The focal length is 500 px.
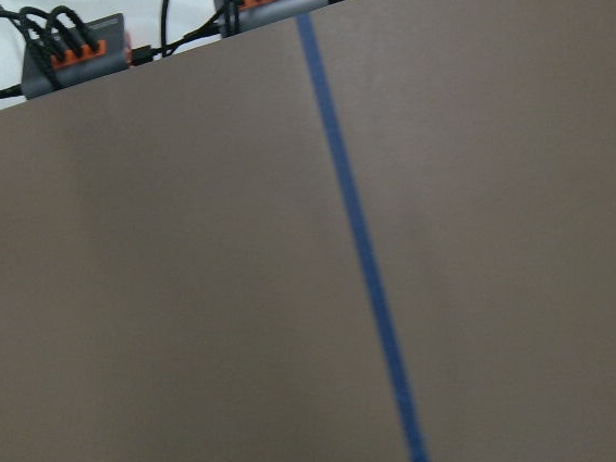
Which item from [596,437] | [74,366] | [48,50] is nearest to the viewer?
[596,437]

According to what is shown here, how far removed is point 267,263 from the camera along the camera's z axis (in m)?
0.313

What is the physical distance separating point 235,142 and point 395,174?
105 millimetres

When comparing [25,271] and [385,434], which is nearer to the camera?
[385,434]

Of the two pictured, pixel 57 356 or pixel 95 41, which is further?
pixel 95 41

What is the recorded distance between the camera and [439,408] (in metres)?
0.289

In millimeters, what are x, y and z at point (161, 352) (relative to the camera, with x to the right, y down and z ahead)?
(-89, 75, 310)

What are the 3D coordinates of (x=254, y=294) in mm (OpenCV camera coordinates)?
(-33, 39, 311)

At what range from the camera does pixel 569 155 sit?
30.5 cm

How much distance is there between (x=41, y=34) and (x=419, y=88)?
290mm

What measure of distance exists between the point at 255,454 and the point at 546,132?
10.35 inches

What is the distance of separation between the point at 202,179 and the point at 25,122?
13.3cm

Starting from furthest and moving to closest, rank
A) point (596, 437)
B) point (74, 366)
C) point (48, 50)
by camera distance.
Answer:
point (48, 50) → point (74, 366) → point (596, 437)

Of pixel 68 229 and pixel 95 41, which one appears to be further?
pixel 95 41

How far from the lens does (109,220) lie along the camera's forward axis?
32.9 cm

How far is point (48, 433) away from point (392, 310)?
0.727 feet

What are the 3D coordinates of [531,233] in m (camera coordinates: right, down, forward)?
(0.135, 0.001, 0.300)

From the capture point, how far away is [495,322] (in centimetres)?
29.4

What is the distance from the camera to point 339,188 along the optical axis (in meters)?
0.317

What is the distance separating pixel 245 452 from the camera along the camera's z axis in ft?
0.964

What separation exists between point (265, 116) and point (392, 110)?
83 millimetres

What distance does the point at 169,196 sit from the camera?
1.074 feet

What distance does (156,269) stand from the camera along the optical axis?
32.0 cm
